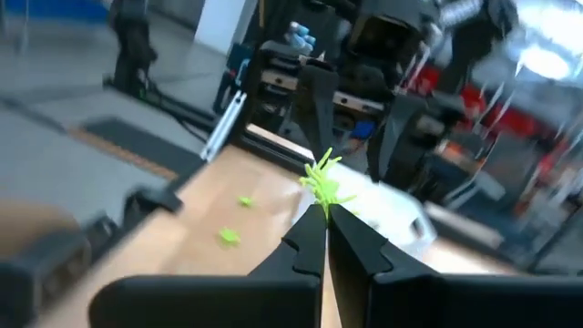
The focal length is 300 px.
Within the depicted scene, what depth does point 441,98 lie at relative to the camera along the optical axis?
25.6 centimetres

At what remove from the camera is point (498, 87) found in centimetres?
333.6

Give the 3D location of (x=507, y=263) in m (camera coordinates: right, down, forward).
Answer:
(0.477, 0.222, 0.650)

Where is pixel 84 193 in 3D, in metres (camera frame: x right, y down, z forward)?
(-1.039, 0.145, 1.448)

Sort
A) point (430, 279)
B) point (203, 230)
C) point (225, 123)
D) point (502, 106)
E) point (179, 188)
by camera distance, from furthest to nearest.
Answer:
1. point (502, 106)
2. point (225, 123)
3. point (179, 188)
4. point (203, 230)
5. point (430, 279)

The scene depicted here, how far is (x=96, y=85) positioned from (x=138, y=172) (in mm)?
1447

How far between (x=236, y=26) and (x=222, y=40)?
1.017 feet

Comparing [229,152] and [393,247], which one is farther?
[229,152]

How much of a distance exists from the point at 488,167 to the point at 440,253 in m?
2.178

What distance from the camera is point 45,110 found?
6.427ft

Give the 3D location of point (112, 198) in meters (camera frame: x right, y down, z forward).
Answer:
(-0.930, 0.174, 1.502)

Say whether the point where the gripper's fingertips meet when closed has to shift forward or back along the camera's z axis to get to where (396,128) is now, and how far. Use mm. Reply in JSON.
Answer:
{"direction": "forward", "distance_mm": 127}

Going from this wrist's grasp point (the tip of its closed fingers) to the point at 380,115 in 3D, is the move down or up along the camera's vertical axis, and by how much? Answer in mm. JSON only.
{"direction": "up", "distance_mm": 63}

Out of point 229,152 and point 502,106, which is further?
point 502,106

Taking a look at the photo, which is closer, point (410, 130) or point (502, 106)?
point (410, 130)

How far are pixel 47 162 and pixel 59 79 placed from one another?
133.1cm

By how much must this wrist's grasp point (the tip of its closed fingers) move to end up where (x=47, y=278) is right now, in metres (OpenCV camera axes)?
(-0.169, 0.055, 0.079)

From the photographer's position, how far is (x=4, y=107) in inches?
71.05

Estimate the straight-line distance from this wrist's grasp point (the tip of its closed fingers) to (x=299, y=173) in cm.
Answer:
50.3

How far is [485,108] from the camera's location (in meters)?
3.398

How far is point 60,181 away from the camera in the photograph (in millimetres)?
1457

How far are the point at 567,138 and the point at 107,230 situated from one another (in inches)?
163.51

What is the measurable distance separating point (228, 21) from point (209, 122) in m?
4.471

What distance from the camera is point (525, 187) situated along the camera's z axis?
7.720 feet

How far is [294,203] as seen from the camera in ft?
1.656

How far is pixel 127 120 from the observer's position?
90.24 inches

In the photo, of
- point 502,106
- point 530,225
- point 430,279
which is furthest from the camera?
point 502,106
